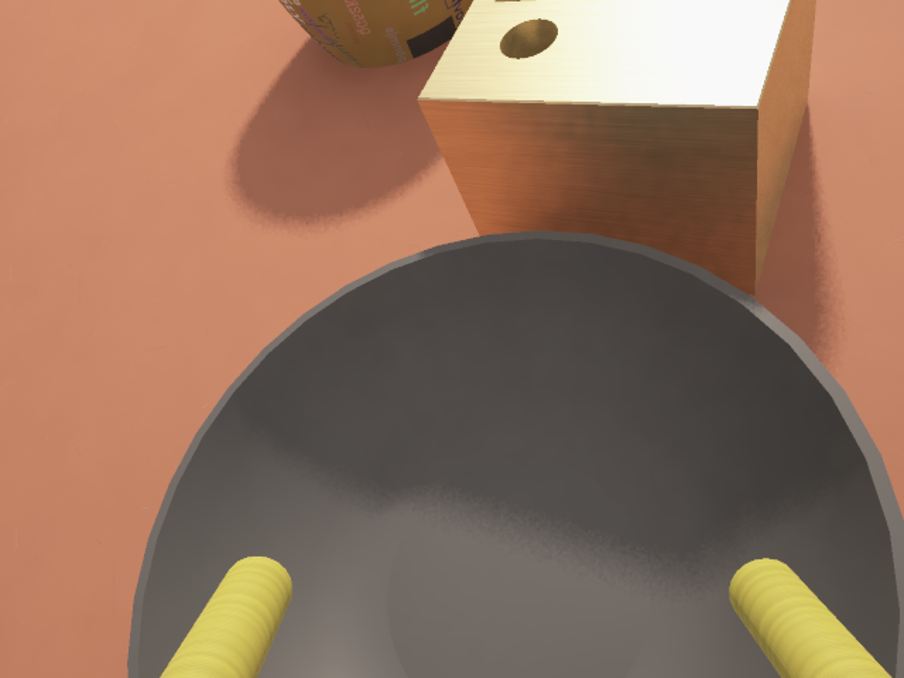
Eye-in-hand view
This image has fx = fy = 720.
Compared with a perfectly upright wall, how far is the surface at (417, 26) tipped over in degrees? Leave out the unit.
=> 15
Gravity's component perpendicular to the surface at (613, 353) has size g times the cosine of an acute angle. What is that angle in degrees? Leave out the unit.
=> 48
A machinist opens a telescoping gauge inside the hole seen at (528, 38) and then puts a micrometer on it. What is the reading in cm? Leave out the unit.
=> 1.7
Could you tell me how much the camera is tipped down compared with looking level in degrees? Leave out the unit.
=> 52
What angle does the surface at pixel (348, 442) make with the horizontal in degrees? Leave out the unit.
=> 41
